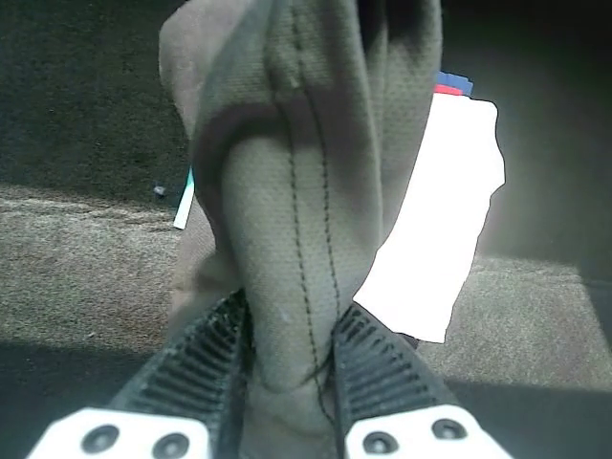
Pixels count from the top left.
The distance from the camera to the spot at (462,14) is 39.9 centimeters.
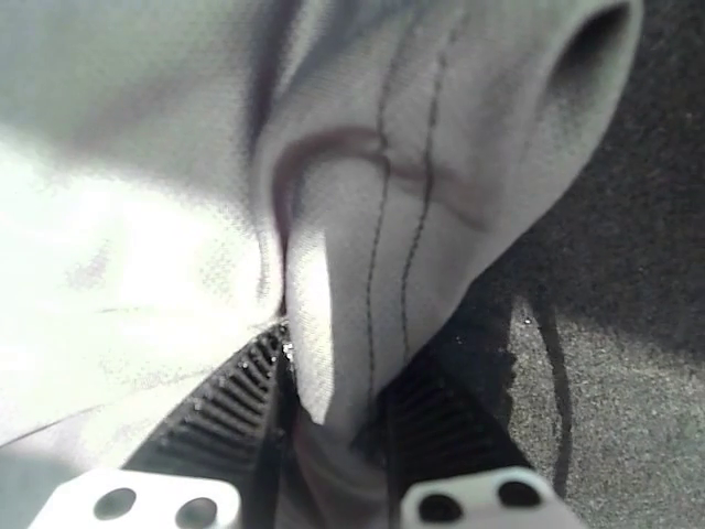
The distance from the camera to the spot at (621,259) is 11.0 centimeters.
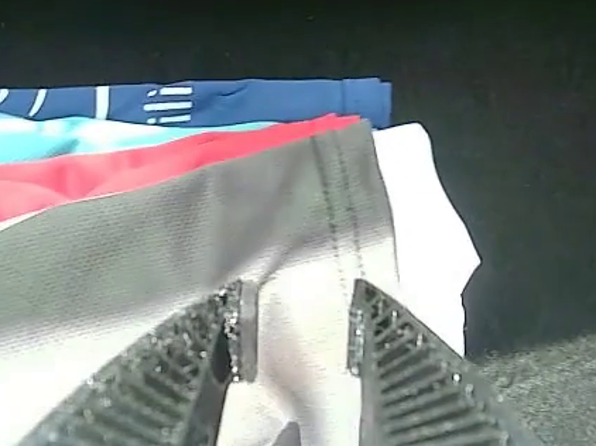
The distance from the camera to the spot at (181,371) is 9.5 centimeters.
